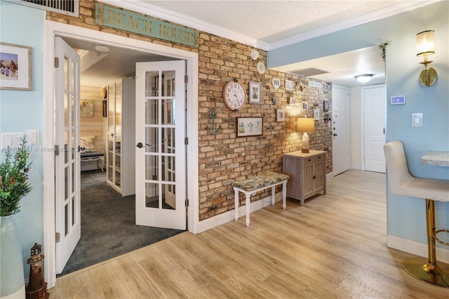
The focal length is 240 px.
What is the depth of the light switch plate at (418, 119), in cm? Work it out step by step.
Edge pixels: (417, 112), (417, 127)
Real span: about 14.4 cm
Apparent span = 127 - 112 = 15 px
Depth = focal length * real span / apparent span = 240 * 14.4 / 15 = 230.4 cm
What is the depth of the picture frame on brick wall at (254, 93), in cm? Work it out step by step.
Edge pixels: (255, 81), (255, 103)
Real span: about 33.9 cm
Apparent span = 103 - 81 = 22 px
Depth = focal length * real span / apparent span = 240 * 33.9 / 22 = 369.8 cm
